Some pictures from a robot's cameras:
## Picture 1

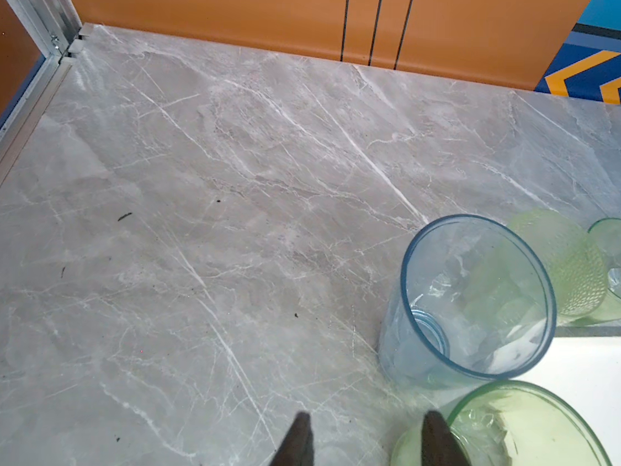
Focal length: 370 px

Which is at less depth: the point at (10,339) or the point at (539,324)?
point at (539,324)
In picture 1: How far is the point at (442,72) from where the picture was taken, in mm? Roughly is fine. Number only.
479
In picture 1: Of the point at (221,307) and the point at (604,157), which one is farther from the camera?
point at (604,157)
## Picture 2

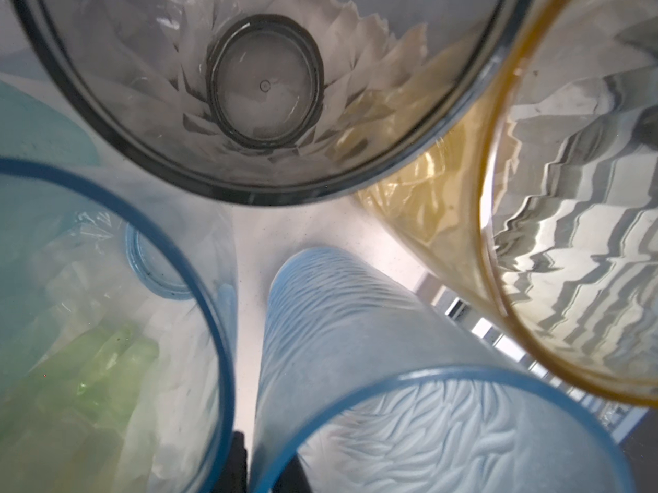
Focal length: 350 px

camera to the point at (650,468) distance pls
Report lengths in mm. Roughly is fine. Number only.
284
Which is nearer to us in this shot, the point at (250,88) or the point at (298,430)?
point at (298,430)
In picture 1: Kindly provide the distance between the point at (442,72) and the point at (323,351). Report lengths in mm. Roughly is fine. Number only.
381
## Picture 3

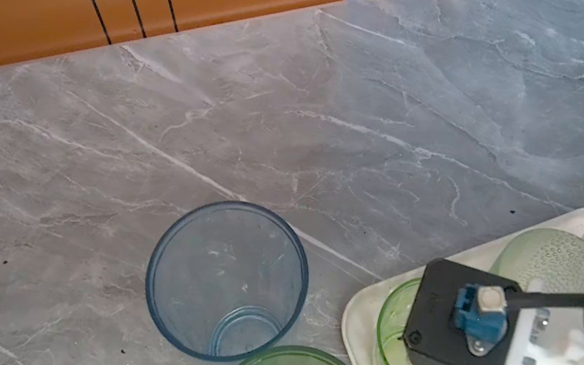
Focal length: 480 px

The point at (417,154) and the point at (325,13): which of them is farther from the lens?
point at (325,13)
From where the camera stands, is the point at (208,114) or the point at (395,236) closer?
point at (395,236)
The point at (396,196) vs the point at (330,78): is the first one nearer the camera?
Yes.
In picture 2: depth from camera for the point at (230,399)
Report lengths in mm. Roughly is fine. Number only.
68
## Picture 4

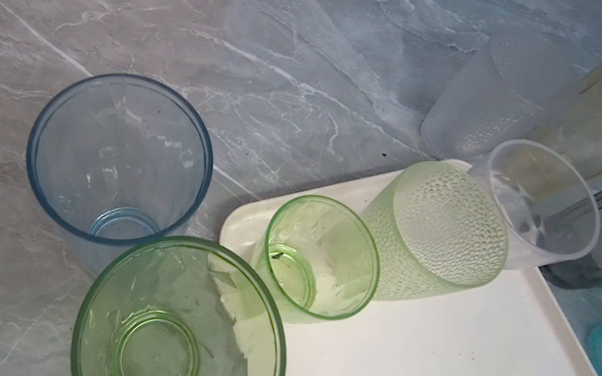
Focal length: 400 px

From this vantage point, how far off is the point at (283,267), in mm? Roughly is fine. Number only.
319
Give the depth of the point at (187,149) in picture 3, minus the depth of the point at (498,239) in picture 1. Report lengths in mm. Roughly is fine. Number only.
259
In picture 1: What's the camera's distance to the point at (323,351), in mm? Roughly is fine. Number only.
305
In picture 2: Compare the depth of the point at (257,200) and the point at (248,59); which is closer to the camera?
point at (257,200)
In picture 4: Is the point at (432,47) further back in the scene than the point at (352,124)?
Yes.
